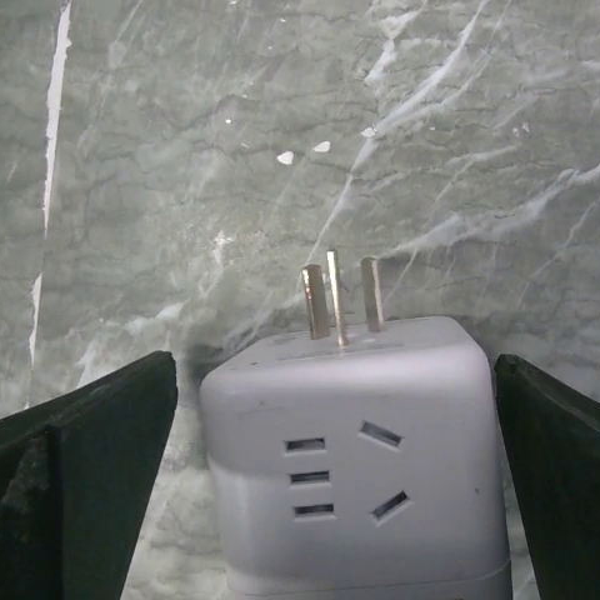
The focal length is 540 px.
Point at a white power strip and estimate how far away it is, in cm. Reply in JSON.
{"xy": [350, 425], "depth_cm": 9.9}
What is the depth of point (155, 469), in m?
0.13
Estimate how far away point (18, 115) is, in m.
0.16
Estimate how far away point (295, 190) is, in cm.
15.4
